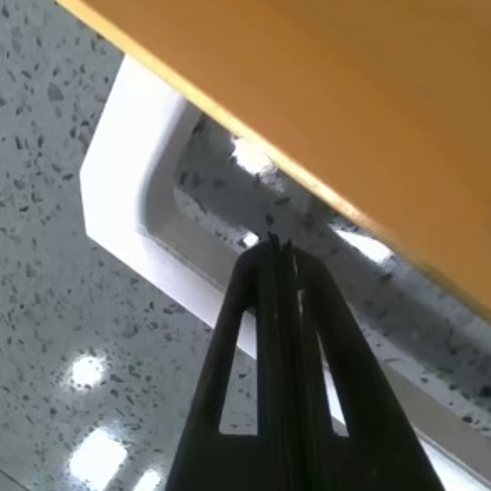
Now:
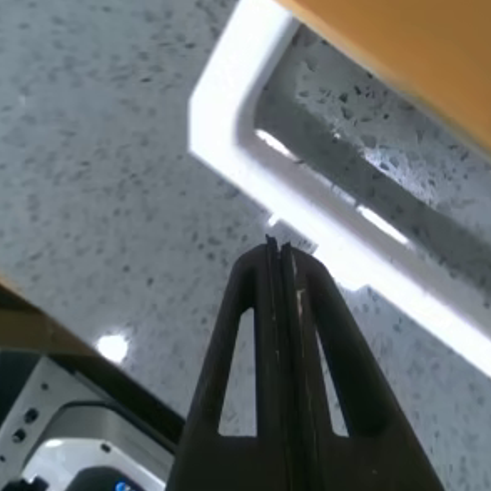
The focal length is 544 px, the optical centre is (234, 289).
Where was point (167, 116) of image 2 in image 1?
[52, 247]
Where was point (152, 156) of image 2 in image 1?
[41, 286]
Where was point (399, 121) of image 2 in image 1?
hidden
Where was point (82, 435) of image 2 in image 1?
out of view
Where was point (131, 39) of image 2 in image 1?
[3, 165]
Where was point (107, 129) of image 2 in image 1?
out of view
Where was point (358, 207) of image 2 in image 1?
hidden
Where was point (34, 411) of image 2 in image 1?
out of view
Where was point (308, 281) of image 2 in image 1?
on the gripper
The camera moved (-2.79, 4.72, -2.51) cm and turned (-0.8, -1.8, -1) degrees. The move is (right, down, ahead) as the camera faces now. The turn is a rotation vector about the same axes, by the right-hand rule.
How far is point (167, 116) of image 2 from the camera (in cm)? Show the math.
Match in image 1: (52, 247)
Lens distortion: small
With the camera's turn undone = (52, 247) rotated by (0.8, 1.8, 1) degrees = (71, 237)
Shift in y = 237 − 116 = 121 px
Pixels from centre = 237 − 289 = -52 px
Depth = (focal length × move down − pixels from centre × move ahead) / shift = (544 × 4.72 − (-52) × (-2.51)) / 121 = (2567.68 − 130.52) / 121 = 2437.16 / 121 = 20.1 cm
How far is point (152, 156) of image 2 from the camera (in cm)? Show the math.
Match in image 1: (41, 286)
Lens distortion: small
With the camera's turn undone = (41, 286) rotated by (0.8, 1.8, 1) degrees = (60, 275)
Shift in y = 275 − 156 = 119 px
Pixels from centre = 275 − 289 = -14 px
Depth = (focal length × move down − pixels from centre × move ahead) / shift = (544 × 4.72 − (-14) × (-2.51)) / 119 = (2567.68 − 35.14) / 119 = 2532.54 / 119 = 21.3 cm
